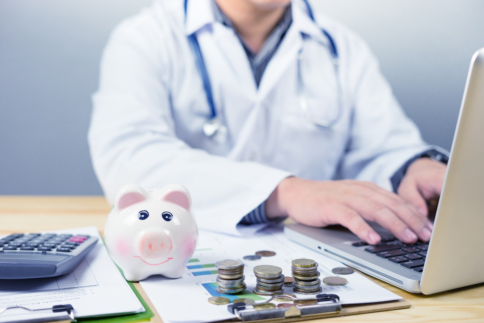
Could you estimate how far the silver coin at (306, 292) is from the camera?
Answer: Roughly 20.5 in from the viewpoint.
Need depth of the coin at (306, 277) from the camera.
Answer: Roughly 20.8 in from the viewpoint.
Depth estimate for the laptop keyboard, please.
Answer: I'd estimate 24.0 in.
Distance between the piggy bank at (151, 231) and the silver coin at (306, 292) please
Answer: Straight line: 5.7 in.
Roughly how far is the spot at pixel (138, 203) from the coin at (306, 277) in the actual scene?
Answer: It comes to 6.5 in.
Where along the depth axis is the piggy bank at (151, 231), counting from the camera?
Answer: 20.8 in or so.
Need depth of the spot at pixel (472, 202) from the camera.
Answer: I'd estimate 19.6 in.
